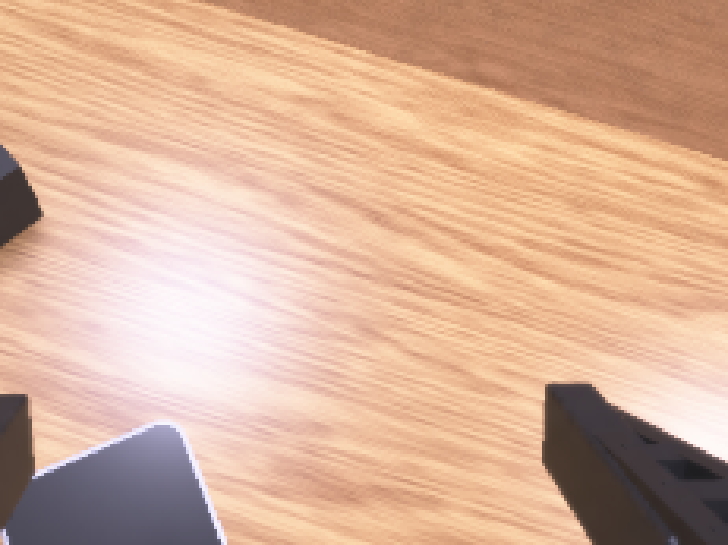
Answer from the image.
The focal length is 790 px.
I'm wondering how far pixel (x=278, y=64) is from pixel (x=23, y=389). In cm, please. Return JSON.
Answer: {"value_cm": 19.6}
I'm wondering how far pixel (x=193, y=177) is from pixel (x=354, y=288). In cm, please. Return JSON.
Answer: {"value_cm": 9.1}
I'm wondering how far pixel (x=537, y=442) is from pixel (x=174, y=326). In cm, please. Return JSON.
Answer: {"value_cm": 16.2}
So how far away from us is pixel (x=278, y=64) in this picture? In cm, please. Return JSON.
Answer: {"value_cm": 39.4}
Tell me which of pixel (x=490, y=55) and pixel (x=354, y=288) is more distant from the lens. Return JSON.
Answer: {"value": "pixel (x=490, y=55)"}
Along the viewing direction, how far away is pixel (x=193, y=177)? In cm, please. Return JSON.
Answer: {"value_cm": 36.6}
